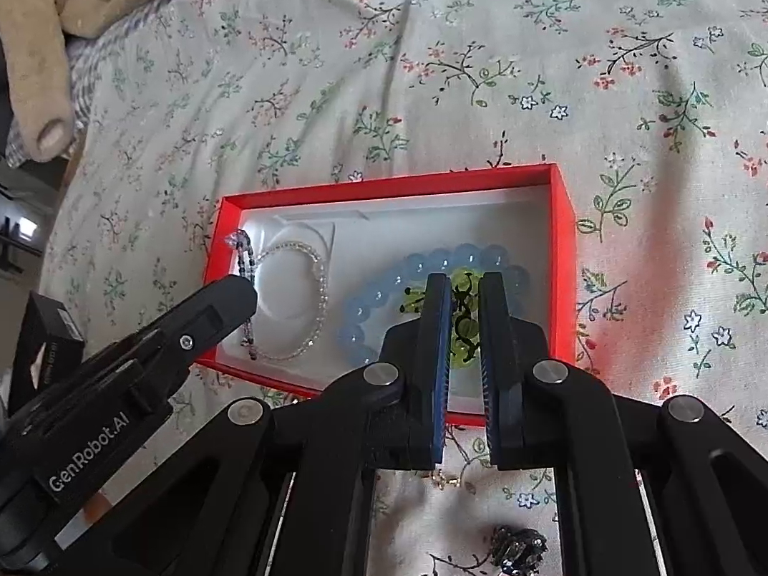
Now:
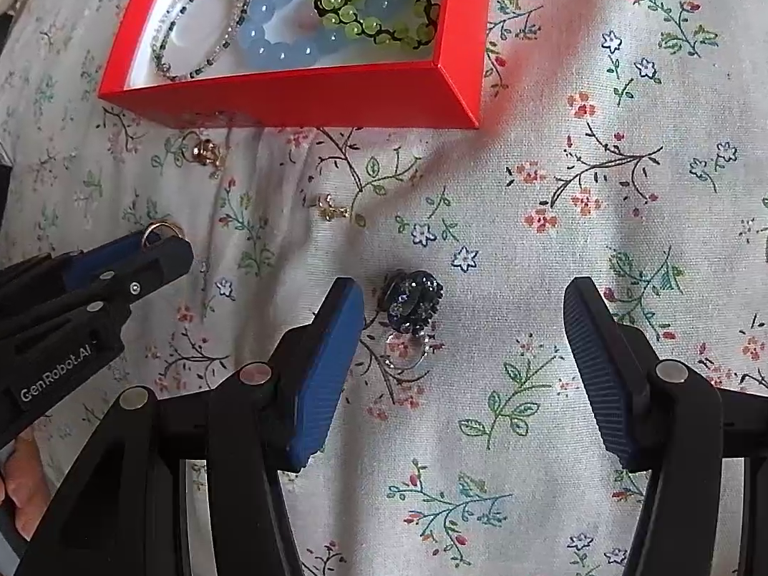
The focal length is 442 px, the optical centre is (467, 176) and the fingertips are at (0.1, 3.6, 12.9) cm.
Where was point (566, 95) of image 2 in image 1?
[652, 382]
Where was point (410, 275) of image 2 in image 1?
[518, 532]
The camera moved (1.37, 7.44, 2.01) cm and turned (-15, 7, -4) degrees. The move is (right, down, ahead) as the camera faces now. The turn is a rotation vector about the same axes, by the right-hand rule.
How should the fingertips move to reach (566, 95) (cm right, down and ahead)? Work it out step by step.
In image 1: (652, 382)
Lens distortion: too large to triangulate
Depth ≈ 16.0 cm
Right of the camera = (x - centre x) × depth / focal length = (566 - 467) × 16.0 / 442 = 3.6 cm
Down from the camera = (y - centre y) × depth / focal length = (95 - 176) × 16.0 / 442 = -2.9 cm
Offset = (right, down, depth) - fingertips = (3.6, -2.9, 16.0) - (0.1, 3.6, 12.9) = (3.5, -6.5, 3.1) cm
Between the fingers? no
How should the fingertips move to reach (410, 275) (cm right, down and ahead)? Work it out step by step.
In image 1: (518, 532)
Lens distortion: too large to triangulate
Depth ≈ 15.2 cm
Right of the camera = (x - centre x) × depth / focal length = (410 - 467) × 15.2 / 442 = -2.0 cm
Down from the camera = (y - centre y) × depth / focal length = (275 - 176) × 15.2 / 442 = 3.4 cm
Offset = (right, down, depth) - fingertips = (-2.0, 3.4, 15.2) - (0.1, 3.6, 12.9) = (-2.1, -0.2, 2.3) cm
Between the fingers? no
